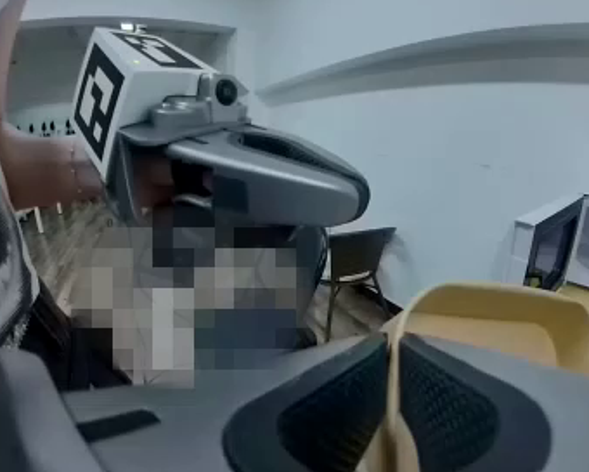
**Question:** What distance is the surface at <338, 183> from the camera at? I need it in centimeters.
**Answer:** 14.1 centimeters, roughly.

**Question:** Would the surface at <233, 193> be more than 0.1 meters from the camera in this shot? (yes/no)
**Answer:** Yes

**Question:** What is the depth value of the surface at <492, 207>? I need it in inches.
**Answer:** The surface at <492, 207> sits about 33.6 inches away.

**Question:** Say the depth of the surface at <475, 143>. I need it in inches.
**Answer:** The surface at <475, 143> sits about 33.7 inches away.

